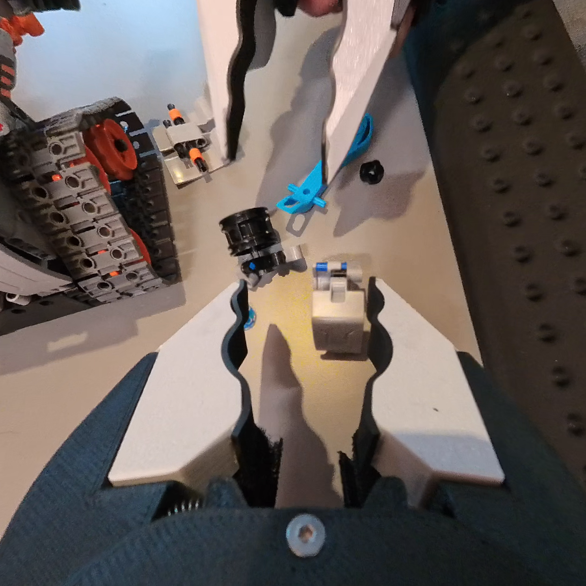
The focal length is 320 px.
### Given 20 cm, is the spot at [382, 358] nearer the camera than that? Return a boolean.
True

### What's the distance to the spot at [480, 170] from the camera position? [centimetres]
18.7

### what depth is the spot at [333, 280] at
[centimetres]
14.9

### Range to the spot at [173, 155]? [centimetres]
24.3

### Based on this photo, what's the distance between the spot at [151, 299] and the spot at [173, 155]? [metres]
0.109

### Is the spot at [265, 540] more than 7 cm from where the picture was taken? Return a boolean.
False

